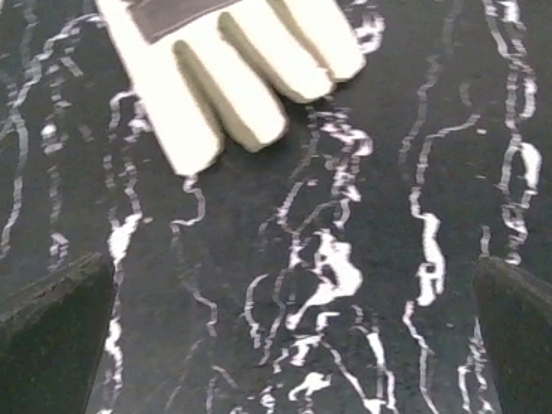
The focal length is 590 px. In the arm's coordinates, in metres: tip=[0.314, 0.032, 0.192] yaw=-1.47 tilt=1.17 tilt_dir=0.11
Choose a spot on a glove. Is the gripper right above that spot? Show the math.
Glove: pixel (219, 8)
Going straight down, the gripper lands at: (301, 327)
Offset right in the picture ≈ -0.052 m
Offset up in the picture ≈ 0.193 m
Picture right, in the arm's axes = (cos(yaw), sin(yaw)) = (cos(-1.47), sin(-1.47)) = (0.101, -0.995)
Picture up, in the arm's axes = (-sin(yaw), cos(yaw)) = (0.995, 0.101)
Move = offset right * picture right + offset up * picture up = -0.052 * (0.101, -0.995) + 0.193 * (0.995, 0.101) = (0.187, 0.071) m
New position = tip + move = (0.314, 0.032) + (0.187, 0.071) = (0.501, 0.103) m
Length of the move = sqrt(0.187^2 + 0.071^2) = 0.200 m
Lined up (within 0.02 m)? 0.200 >= 0.02, so no
